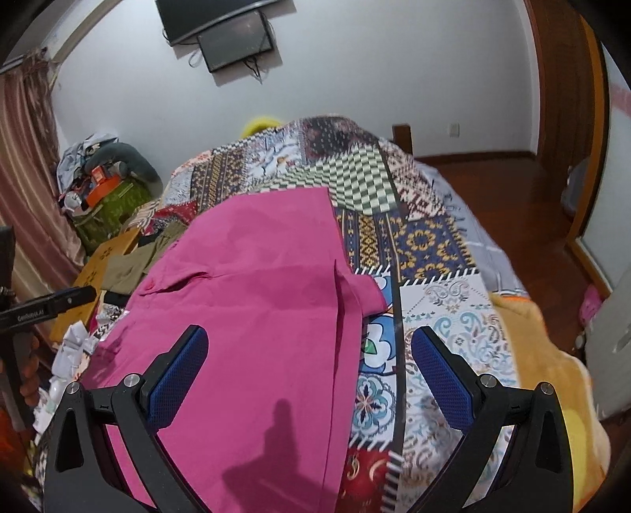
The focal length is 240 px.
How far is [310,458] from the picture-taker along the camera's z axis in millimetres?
129

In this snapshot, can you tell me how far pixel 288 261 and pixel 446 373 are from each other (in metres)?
0.240

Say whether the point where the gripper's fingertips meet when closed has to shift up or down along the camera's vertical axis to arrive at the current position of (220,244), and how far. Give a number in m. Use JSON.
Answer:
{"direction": "up", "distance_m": 0.059}

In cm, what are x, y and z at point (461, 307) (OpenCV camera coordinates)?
(14.8, 4.4, 20.2)

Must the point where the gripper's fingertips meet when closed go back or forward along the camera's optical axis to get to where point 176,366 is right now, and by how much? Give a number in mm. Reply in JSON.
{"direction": "back", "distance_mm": 50}

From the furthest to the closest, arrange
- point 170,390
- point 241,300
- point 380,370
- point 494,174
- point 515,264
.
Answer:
point 494,174 > point 515,264 > point 241,300 > point 380,370 > point 170,390

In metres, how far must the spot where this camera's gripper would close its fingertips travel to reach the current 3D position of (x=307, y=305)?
0.102

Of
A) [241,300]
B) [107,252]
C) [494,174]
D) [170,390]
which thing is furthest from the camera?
[494,174]

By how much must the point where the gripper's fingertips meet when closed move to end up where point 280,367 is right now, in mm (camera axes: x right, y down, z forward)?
(-24, 50, 57)

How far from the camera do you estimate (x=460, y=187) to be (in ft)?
4.092

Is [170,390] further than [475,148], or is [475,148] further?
[475,148]

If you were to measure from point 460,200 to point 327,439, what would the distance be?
41.3 cm

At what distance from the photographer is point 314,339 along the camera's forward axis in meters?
0.208

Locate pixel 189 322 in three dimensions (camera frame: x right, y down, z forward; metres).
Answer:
(-0.125, 0.063, 0.228)

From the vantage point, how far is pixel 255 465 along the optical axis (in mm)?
119

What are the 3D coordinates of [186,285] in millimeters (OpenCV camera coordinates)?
(-152, 30, 277)

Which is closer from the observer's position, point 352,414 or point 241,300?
point 352,414

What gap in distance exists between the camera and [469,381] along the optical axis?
0.215 feet

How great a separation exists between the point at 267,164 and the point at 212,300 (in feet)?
1.443

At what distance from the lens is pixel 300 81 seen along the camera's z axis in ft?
3.702

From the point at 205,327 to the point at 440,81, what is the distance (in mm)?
1727

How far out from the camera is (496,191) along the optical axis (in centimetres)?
113.3

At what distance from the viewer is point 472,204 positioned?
1121mm

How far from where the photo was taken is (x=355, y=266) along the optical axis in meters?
0.313

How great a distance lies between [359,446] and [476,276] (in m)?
0.205

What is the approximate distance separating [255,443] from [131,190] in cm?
184.9

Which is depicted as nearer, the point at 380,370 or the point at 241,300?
the point at 380,370
